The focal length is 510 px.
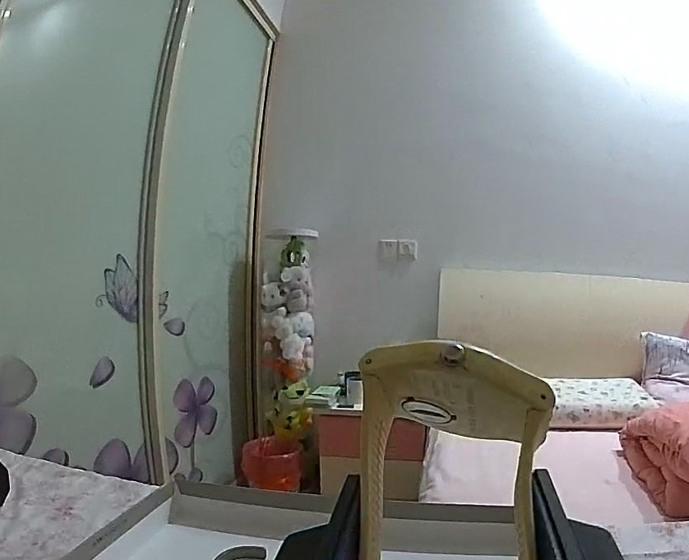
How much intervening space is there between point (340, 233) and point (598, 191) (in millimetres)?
1185

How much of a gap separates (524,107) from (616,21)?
744mm

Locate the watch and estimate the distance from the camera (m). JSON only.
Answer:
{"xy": [450, 524], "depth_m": 0.352}

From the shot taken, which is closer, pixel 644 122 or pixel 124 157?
pixel 124 157

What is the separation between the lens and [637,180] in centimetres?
203.1

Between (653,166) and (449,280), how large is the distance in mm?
1119

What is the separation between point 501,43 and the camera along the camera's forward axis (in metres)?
2.204

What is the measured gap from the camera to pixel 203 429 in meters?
1.899

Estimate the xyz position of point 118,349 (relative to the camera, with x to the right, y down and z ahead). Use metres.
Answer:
(-0.700, 0.183, 1.443)

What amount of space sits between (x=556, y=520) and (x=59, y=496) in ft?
1.646

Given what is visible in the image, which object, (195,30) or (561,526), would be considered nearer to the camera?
(561,526)

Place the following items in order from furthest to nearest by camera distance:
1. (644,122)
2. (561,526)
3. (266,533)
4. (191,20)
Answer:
(644,122), (191,20), (266,533), (561,526)

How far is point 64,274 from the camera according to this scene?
1.208m

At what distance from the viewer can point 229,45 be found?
1.986 m

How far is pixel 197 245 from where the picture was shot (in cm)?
189.8

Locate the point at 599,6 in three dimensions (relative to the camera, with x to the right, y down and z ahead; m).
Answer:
(1.198, -1.474, 2.103)

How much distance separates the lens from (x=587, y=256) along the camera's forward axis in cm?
206.8

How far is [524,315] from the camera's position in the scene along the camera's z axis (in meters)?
2.056
